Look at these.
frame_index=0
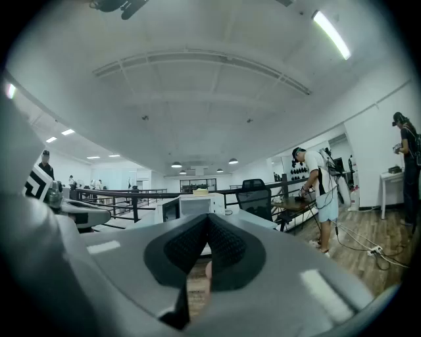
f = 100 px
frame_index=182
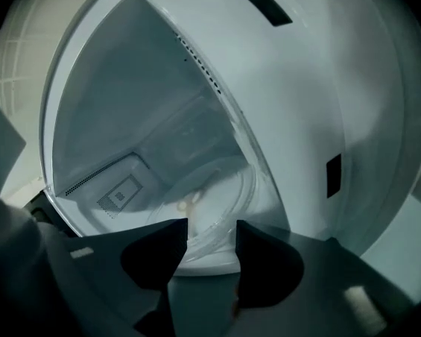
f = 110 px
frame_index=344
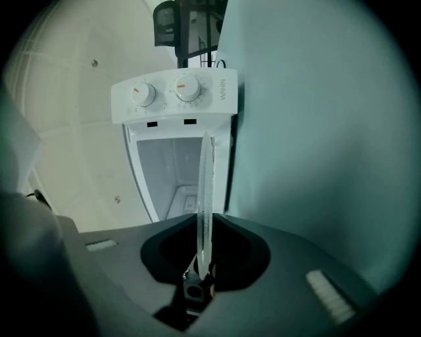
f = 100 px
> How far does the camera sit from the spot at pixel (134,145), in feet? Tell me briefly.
The spot at pixel (134,145) sits about 0.6 feet away.
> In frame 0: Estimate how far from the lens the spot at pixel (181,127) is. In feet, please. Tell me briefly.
12.3 feet or so.
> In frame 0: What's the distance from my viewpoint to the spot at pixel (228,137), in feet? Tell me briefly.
Roughly 15.2 feet.
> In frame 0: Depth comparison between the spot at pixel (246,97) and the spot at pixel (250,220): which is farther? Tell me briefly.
The spot at pixel (246,97) is farther.
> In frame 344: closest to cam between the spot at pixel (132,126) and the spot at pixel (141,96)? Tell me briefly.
The spot at pixel (141,96) is closest.
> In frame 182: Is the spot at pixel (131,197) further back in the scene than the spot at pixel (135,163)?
no
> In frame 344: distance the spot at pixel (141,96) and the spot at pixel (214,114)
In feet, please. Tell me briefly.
0.4 feet or so.
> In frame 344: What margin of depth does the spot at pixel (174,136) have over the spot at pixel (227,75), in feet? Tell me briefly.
Roughly 0.2 feet.
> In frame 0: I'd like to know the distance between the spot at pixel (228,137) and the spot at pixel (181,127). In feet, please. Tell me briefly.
roughly 7.3 feet
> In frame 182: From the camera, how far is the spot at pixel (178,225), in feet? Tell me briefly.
Close to 0.3 feet.
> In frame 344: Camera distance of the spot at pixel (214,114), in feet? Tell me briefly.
Roughly 0.5 feet.
